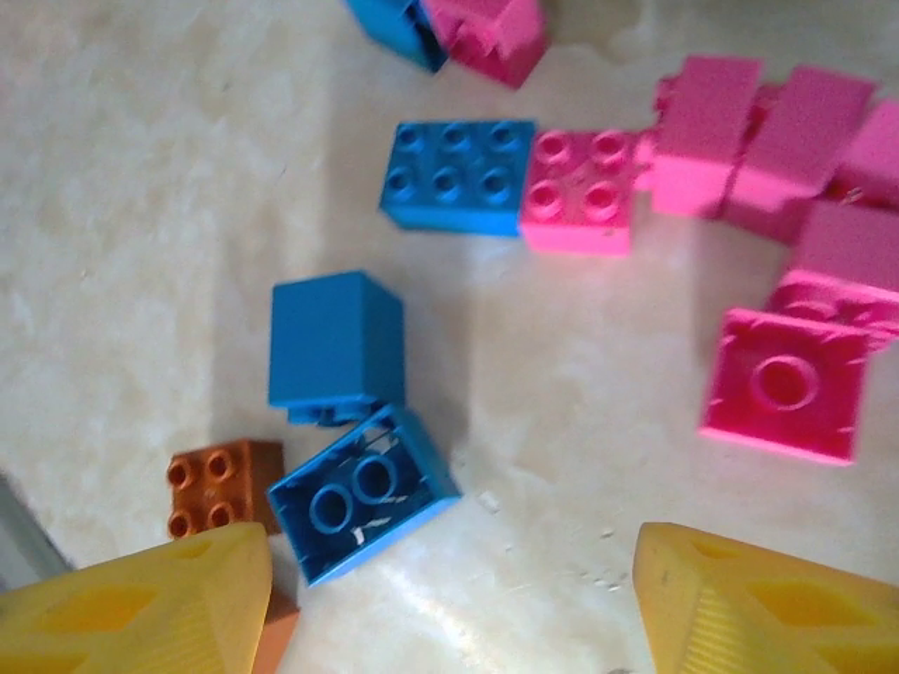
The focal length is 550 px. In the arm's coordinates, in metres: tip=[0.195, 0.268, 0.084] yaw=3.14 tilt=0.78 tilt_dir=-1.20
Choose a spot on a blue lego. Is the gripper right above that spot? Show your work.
Blue lego: pixel (339, 358)
Where the gripper would land: (538, 527)
Gap right in the picture: about -0.049 m
Gap up in the picture: about 0.048 m
Picture right, in the arm's axes = (cos(yaw), sin(yaw)) = (cos(3.14), sin(3.14)) = (-1.000, 0.002)
Picture up, in the arm's axes = (-sin(yaw), cos(yaw)) = (-0.002, -1.000)
Move = gap right * picture right + gap up * picture up = -0.049 * (-1.000, 0.002) + 0.048 * (-0.002, -1.000) = (0.049, -0.048) m
New position = tip + move = (0.195, 0.268) + (0.049, -0.048) = (0.244, 0.220) m
Distance to move = sqrt(0.049^2 + (-0.048)^2) = 0.069 m
Lined up (within 0.02 m)? 0.069 >= 0.02, so no
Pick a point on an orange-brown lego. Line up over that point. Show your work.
Orange-brown lego: pixel (219, 483)
Where the gripper would land: (538, 527)
Gap right in the picture: about -0.098 m
Gap up in the picture: about 0.013 m
Picture right, in the arm's axes = (cos(yaw), sin(yaw)) = (cos(3.14), sin(3.14)) = (-1.000, 0.002)
Picture up, in the arm's axes = (-sin(yaw), cos(yaw)) = (-0.002, -1.000)
Move = gap right * picture right + gap up * picture up = -0.098 * (-1.000, 0.002) + 0.013 * (-0.002, -1.000) = (0.098, -0.013) m
New position = tip + move = (0.195, 0.268) + (0.098, -0.013) = (0.293, 0.255) m
Distance to move = sqrt(0.098^2 + (-0.013)^2) = 0.099 m
Lined up to begin with (within 0.02 m)? 0.099 >= 0.02, so no
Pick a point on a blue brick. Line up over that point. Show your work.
Blue brick: pixel (454, 179)
Where the gripper would land: (538, 527)
Gap right in the picture: about -0.016 m
Gap up in the picture: about 0.103 m
Picture right, in the arm's axes = (cos(yaw), sin(yaw)) = (cos(3.14), sin(3.14)) = (-1.000, 0.002)
Picture up, in the arm's axes = (-sin(yaw), cos(yaw)) = (-0.002, -1.000)
Move = gap right * picture right + gap up * picture up = -0.016 * (-1.000, 0.002) + 0.103 * (-0.002, -1.000) = (0.016, -0.103) m
New position = tip + move = (0.195, 0.268) + (0.016, -0.103) = (0.211, 0.165) m
Distance to move = sqrt(0.016^2 + (-0.103)^2) = 0.104 m
Lined up to begin with (within 0.02 m)? 0.104 >= 0.02, so no
